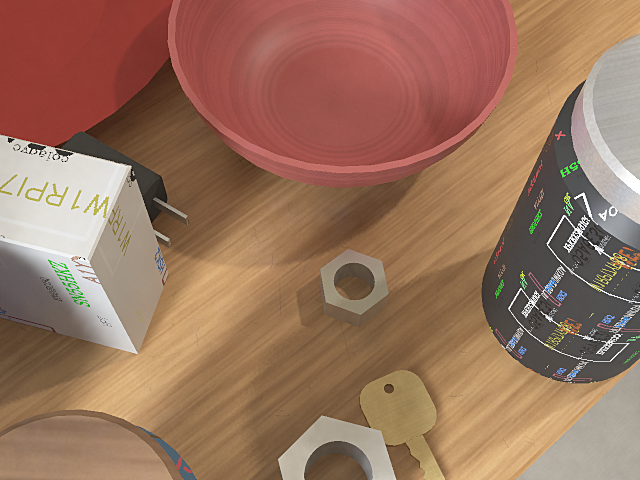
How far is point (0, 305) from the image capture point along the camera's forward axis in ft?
1.03

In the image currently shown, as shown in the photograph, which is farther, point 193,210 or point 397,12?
point 397,12

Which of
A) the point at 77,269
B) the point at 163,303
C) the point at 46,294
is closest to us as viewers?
the point at 77,269

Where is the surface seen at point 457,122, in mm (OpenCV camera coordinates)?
(60, -51, 355)

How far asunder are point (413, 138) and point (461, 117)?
2.5 cm

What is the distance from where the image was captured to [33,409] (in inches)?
12.41

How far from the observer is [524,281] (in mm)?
282

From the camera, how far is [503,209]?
361 mm

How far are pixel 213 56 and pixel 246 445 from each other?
0.17 meters

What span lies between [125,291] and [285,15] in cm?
17.2

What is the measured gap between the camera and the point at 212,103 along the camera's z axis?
1.160 feet

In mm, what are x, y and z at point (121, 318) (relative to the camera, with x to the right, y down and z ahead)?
(-72, 28, 294)

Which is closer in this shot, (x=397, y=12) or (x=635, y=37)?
(x=635, y=37)

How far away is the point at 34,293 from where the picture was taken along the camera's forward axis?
291 mm

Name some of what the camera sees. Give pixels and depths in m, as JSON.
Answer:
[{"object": "bowl", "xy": [343, 80], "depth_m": 0.387}]

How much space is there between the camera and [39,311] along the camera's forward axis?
0.31 meters

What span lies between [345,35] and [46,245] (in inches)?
8.01

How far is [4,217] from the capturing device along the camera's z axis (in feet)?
0.84
